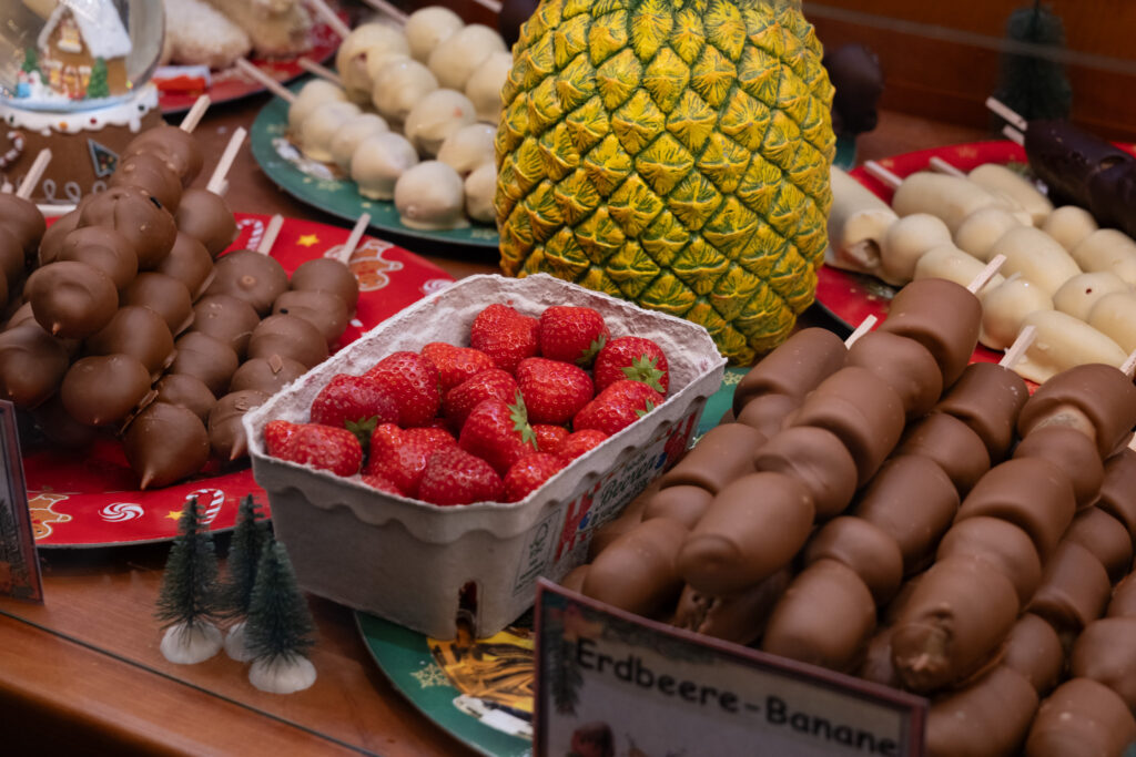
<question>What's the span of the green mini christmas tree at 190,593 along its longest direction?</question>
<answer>6.1 cm.</answer>
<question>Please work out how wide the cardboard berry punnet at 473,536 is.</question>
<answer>11.9 cm.</answer>
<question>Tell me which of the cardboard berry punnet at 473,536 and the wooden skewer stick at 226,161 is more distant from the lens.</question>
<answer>The wooden skewer stick.</answer>
